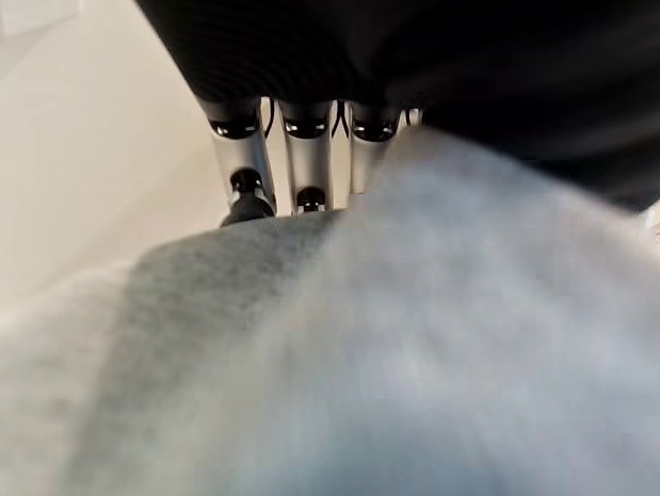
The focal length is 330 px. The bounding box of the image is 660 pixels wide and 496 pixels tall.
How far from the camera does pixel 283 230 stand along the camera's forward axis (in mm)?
73

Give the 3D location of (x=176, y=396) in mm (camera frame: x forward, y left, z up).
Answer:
(55, 25, -24)

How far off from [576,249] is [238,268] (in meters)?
0.065

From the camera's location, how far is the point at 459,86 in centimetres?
5.4

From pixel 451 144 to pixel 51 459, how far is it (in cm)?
8.9

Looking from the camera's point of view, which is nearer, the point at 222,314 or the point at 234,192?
the point at 222,314

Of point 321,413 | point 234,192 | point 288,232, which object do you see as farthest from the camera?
point 234,192

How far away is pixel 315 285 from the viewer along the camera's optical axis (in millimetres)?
64

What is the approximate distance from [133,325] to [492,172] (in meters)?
0.076

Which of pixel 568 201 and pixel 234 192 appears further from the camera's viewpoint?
pixel 234 192

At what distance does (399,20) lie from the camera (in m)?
0.048

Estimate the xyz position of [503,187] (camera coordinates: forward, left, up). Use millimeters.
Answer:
(67, -35, 12)

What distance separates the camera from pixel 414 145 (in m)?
0.072

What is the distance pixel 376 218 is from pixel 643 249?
5.0 cm

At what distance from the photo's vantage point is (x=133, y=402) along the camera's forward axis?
55 mm

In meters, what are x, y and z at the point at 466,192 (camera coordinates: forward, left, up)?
(0.066, -0.027, 0.011)

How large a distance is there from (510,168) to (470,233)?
0.017 m

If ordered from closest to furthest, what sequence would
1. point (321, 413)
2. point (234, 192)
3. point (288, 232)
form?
point (321, 413) → point (288, 232) → point (234, 192)

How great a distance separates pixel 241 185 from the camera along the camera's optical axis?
0.117 meters

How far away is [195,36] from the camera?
6.1 centimetres

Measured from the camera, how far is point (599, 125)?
0.052 m

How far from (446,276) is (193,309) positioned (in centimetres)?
4.8

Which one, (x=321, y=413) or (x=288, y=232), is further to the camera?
(x=288, y=232)
